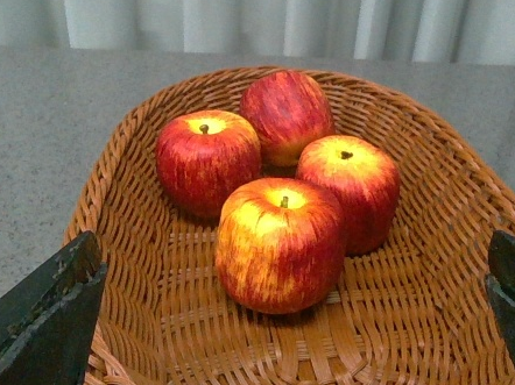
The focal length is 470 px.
the red apple located at (206, 148) horizontal side vs hand - left
end effector to the basket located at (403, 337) axial - 8.1 centimeters
the basket lateral position vs fingertips - right: 7.5 centimeters
vertical aim offset for the basket, gripper frame - down: 14.2 centimeters
distance camera to the red apple located at (206, 148) - 29.2 centimeters
